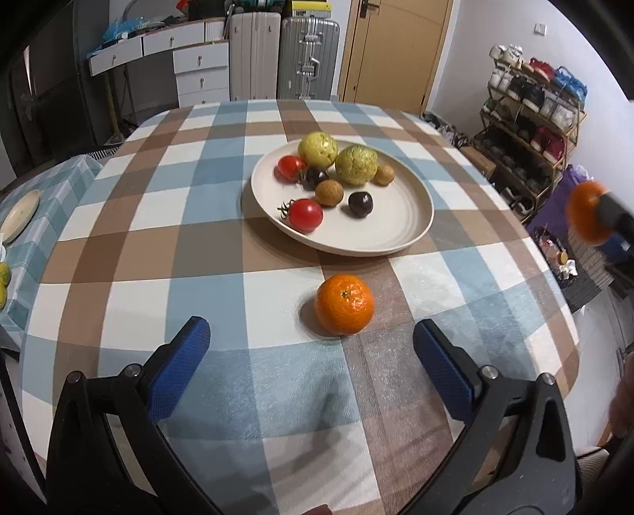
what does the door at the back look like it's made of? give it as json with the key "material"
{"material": "wood"}
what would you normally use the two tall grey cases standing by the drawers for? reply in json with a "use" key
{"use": "packing and carrying belongings when travelling"}
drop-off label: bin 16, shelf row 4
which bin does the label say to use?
bin 16
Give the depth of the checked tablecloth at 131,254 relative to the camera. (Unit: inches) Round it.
9
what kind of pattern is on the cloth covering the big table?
checked, in blue, brown and white
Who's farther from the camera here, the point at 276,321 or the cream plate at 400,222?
cream plate at 400,222
